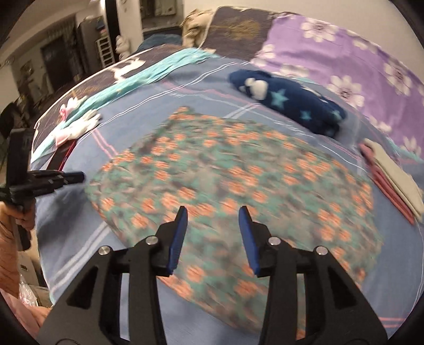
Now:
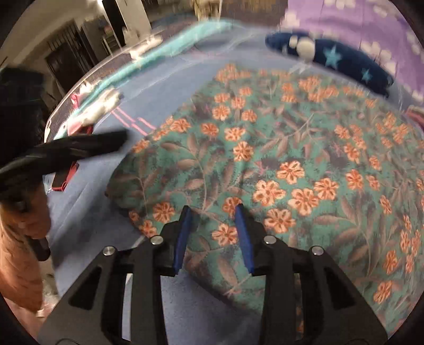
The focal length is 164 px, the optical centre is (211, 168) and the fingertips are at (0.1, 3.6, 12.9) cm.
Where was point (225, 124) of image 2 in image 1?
[157, 161]
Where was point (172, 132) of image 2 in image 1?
[126, 161]
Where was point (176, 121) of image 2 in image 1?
[128, 154]
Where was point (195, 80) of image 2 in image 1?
[158, 113]
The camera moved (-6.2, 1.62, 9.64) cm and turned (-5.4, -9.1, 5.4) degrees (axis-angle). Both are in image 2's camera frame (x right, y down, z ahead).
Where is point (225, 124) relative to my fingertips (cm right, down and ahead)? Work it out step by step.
Same point in image 1: (157, 161)
Lens distortion: too large to triangulate
Depth by eye ≈ 16.6 cm
Right of the camera ≈ 1.5 cm
Down from the camera ≈ -4.6 cm
Offset = (right, down, depth) − fingertips = (1.5, -4.6, 16.6) − (0.1, 3.6, 12.9) = (1.4, -8.2, 3.7) cm
Between the fingers? no
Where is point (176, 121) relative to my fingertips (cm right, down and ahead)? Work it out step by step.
Same point in image 1: (128, 154)
Lens distortion: too large to triangulate
Depth by eye ≈ 18.7 cm
Right of the camera ≈ -4.3 cm
Down from the camera ≈ -5.7 cm
Offset = (right, down, depth) − fingertips = (-4.3, -5.7, 18.7) − (0.1, 3.6, 12.9) = (-4.4, -9.3, 5.8) cm
Between the fingers? no
